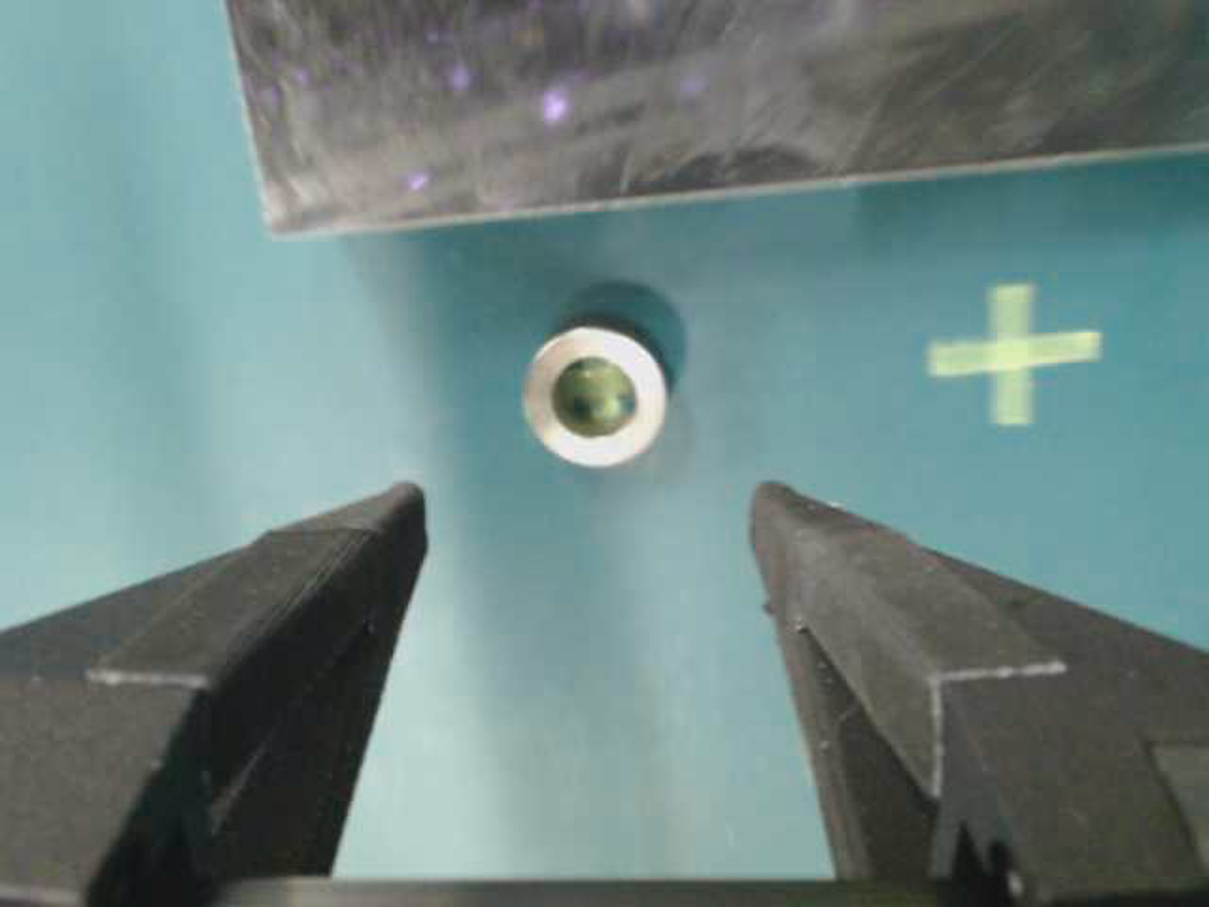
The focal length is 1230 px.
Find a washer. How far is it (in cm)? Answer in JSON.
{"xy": [595, 395], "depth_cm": 22.0}
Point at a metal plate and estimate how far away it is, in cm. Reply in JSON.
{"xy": [718, 97], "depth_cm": 17.7}
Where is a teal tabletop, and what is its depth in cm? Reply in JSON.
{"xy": [569, 758], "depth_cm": 24.9}
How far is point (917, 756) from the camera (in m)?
0.098
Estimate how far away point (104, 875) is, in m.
0.070
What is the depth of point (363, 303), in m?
0.219
